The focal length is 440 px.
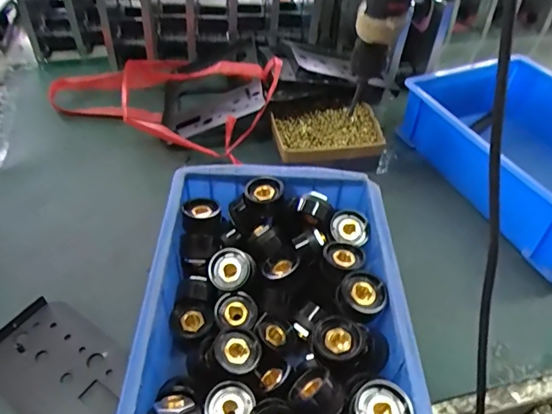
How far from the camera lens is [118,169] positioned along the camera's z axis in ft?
1.953

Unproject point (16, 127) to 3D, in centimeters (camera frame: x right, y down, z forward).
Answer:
(-36.6, -11.3, 60.7)

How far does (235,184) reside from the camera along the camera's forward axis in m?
0.450

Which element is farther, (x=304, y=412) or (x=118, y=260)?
(x=118, y=260)

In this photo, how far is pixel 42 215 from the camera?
52.5cm

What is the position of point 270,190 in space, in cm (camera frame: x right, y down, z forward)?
(-0.6, -1.6, 43.0)

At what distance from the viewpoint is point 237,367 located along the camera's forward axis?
0.346m

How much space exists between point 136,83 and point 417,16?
0.437 metres

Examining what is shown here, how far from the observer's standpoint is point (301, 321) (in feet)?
1.293

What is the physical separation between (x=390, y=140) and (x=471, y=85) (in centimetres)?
13.3

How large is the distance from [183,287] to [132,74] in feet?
1.315

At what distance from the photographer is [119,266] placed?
18.99 inches

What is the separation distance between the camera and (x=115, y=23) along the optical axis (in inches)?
28.59

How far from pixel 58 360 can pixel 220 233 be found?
186 millimetres

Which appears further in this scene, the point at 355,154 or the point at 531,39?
the point at 531,39

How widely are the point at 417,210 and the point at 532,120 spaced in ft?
0.854

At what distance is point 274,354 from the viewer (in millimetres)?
377

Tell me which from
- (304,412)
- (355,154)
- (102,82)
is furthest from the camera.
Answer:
(102,82)

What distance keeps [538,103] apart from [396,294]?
453mm

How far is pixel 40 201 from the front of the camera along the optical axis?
0.546m

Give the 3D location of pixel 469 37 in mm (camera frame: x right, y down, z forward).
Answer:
(397, -349, 932)

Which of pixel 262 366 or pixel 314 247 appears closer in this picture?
pixel 262 366

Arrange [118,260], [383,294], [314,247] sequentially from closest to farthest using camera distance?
1. [383,294]
2. [314,247]
3. [118,260]
